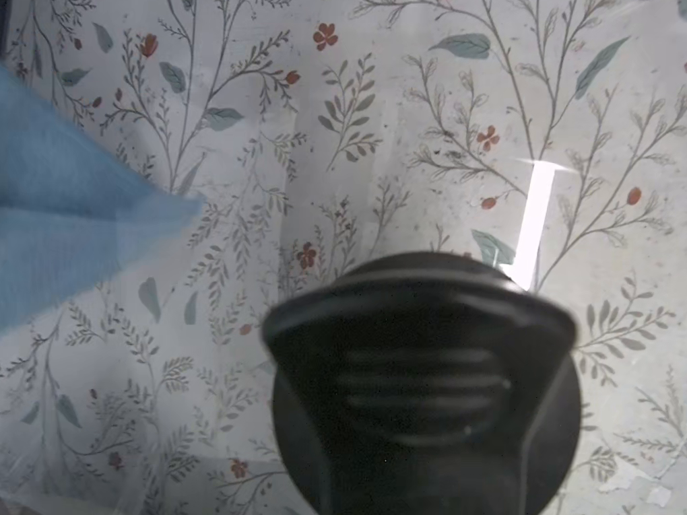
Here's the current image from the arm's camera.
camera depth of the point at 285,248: 30.0 centimeters
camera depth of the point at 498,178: 23.6 centimeters
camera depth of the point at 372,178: 27.4 centimeters
